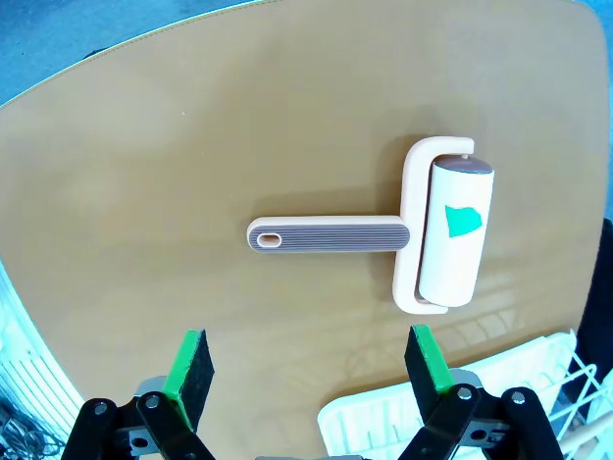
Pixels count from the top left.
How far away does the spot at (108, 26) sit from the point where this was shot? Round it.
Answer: 83 centimeters
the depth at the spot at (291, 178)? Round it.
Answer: 24 centimeters
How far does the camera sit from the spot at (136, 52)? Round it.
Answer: 20 centimeters
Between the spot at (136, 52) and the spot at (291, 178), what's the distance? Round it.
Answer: 14 centimeters
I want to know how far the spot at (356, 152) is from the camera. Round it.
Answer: 24 centimeters
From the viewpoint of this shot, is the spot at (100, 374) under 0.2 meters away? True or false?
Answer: False
